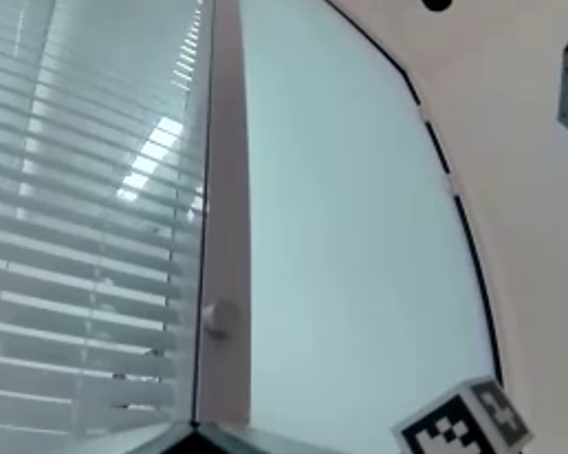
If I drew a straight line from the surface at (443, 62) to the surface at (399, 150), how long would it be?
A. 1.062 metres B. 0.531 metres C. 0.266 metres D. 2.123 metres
A
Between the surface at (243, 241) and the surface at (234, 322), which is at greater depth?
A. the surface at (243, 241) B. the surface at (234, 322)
A
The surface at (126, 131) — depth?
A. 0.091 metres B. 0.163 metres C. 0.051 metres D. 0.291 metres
D
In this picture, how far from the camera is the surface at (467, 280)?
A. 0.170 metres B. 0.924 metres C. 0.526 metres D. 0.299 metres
B
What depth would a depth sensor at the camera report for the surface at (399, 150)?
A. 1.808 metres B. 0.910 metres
B
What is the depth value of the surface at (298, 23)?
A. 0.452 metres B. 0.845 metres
B
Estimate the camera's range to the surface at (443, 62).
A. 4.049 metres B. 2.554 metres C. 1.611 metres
C
